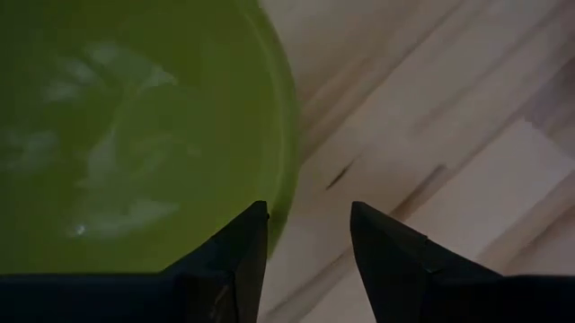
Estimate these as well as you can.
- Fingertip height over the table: 8.2 cm
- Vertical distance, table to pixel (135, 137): 3.3 cm
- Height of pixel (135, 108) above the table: 3.4 cm
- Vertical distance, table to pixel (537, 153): 0.0 cm
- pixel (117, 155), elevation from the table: 3.6 cm
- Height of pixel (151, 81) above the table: 3.5 cm
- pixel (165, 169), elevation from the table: 3.2 cm
